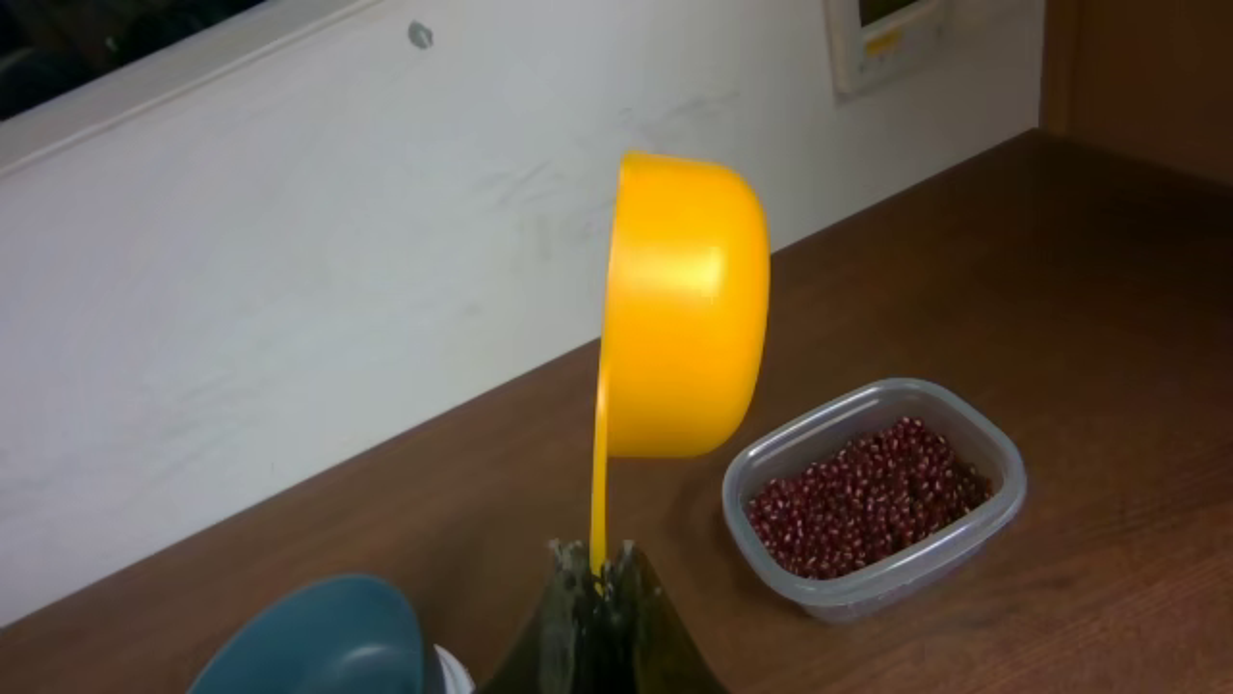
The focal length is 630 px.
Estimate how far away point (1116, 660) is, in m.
0.322
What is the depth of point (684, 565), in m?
0.446
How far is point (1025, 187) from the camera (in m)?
0.635
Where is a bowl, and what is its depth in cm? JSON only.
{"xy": [840, 598], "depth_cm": 32.4}
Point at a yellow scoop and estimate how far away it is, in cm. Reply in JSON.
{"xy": [690, 257], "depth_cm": 9.6}
